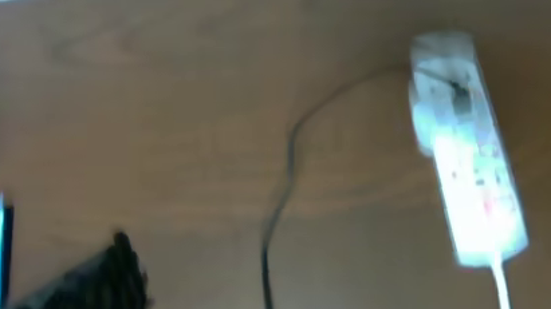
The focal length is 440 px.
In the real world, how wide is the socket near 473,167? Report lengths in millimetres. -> Best guess: 67 millimetres.
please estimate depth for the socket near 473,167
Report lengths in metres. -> Looks like 0.407 metres.
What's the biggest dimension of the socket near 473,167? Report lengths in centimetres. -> Somewhere around 25.4 centimetres.
